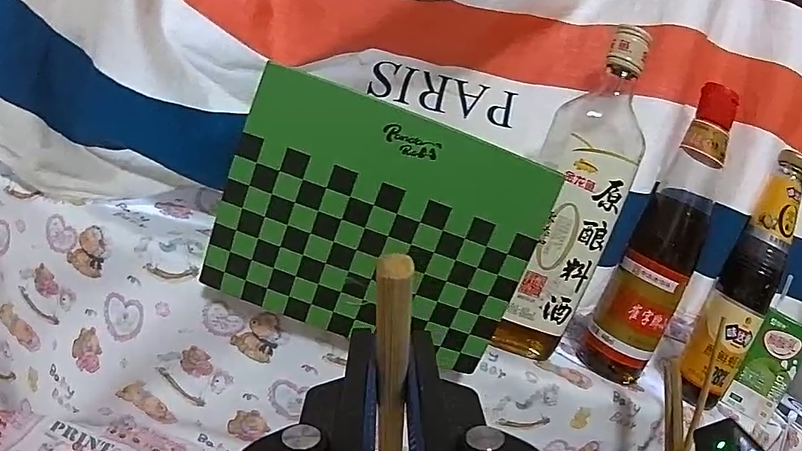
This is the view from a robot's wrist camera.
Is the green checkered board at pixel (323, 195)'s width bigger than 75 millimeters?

yes

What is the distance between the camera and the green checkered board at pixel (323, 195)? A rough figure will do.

0.25 meters, roughly.

